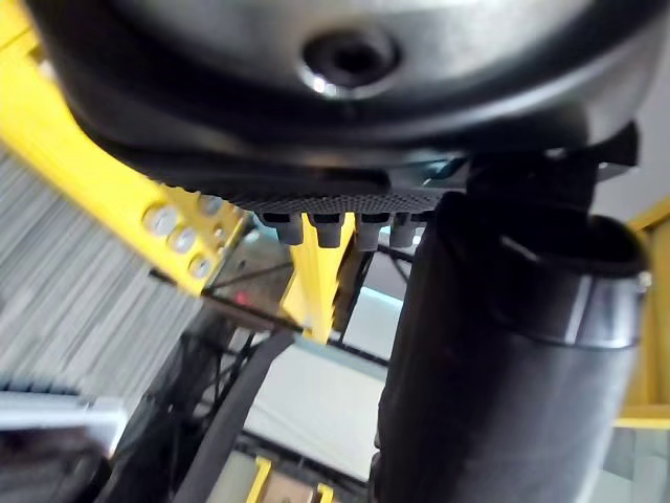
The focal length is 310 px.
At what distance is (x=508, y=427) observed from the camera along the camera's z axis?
46mm

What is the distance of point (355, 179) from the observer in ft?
0.196

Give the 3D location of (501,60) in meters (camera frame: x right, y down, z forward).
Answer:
(0.019, -0.026, 0.039)

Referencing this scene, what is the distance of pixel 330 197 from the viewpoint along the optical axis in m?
0.074

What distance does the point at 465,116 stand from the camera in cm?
4.3

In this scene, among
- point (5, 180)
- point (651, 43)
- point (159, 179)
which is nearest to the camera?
point (651, 43)

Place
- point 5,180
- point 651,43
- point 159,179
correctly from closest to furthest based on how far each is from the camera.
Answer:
point 651,43 → point 159,179 → point 5,180

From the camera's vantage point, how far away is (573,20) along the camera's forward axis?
3.5 cm

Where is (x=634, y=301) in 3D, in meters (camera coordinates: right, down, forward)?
(0.037, 0.004, 0.040)

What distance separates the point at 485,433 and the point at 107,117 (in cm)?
7.5

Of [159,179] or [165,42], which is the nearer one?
[165,42]

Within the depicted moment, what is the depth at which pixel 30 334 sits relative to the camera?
841mm

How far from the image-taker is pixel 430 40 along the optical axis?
1.49 inches

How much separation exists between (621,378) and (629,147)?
36 millimetres

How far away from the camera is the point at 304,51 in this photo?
4.0 centimetres

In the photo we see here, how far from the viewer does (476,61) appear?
39 millimetres

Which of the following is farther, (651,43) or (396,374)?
(396,374)

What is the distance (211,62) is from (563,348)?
0.060 meters

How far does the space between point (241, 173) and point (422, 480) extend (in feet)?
0.208

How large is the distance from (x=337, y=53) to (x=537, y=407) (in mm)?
55

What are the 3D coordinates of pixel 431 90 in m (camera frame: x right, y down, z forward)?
(0.011, -0.024, 0.042)

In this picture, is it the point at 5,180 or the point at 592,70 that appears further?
the point at 5,180

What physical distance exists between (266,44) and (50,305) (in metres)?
1.190
